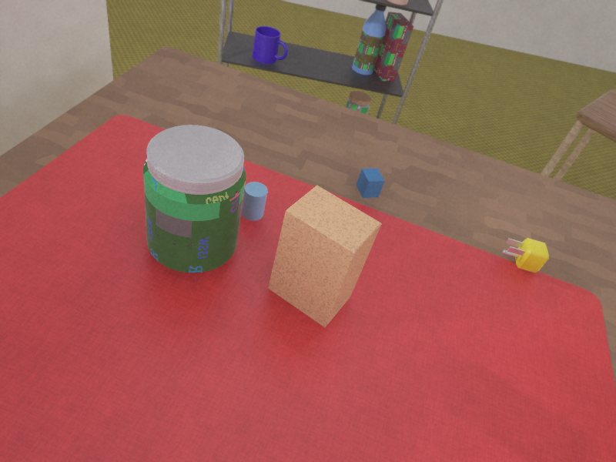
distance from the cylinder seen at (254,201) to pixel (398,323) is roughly 0.177 m
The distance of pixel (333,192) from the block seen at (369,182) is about 0.042 m.
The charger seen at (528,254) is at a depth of 0.490 m.
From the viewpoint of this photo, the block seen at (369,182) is 0.526 m away.
